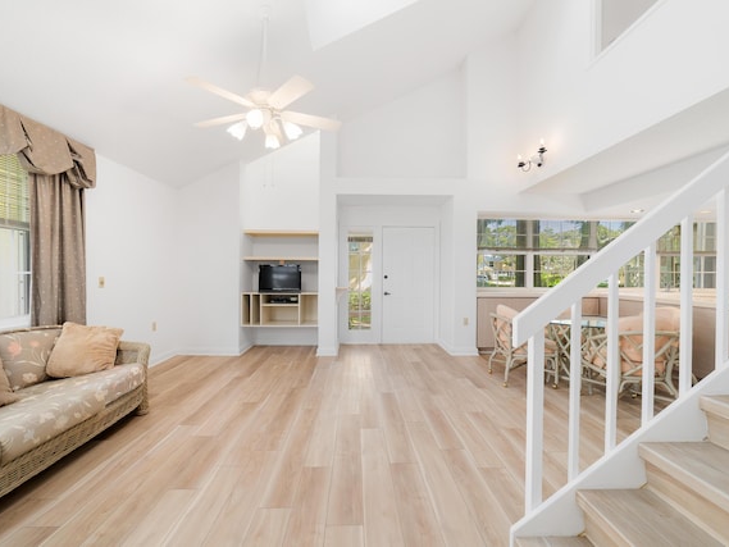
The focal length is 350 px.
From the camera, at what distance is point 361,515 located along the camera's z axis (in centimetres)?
174

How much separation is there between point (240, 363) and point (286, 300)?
1137 millimetres

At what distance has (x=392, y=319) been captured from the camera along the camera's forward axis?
584cm

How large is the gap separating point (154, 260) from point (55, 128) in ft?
6.00

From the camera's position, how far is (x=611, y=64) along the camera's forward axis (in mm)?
3248

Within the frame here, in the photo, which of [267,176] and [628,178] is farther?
[267,176]

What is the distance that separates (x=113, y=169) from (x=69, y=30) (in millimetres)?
1656

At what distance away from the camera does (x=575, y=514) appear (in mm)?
1433

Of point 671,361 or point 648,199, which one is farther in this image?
point 648,199

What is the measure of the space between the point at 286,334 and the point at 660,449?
495 cm

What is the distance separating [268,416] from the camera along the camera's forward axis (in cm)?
291

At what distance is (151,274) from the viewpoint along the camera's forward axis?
14.4 feet

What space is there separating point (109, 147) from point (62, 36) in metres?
1.32

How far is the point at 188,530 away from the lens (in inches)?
64.1

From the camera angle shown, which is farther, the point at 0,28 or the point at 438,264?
the point at 438,264

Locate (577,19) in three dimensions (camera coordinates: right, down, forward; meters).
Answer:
(2.25, -2.69, 3.75)

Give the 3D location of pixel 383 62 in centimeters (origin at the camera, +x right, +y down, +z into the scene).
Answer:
(23, -259, 432)

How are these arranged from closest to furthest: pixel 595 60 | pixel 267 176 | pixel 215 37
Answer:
1. pixel 215 37
2. pixel 595 60
3. pixel 267 176

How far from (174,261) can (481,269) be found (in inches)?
182

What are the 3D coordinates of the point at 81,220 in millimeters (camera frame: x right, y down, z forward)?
(-2595, -481, 3217)

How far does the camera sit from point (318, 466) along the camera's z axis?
85.4 inches

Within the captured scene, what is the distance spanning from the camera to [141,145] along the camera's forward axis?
12.1 feet

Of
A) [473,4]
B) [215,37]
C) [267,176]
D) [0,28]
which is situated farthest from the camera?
[267,176]
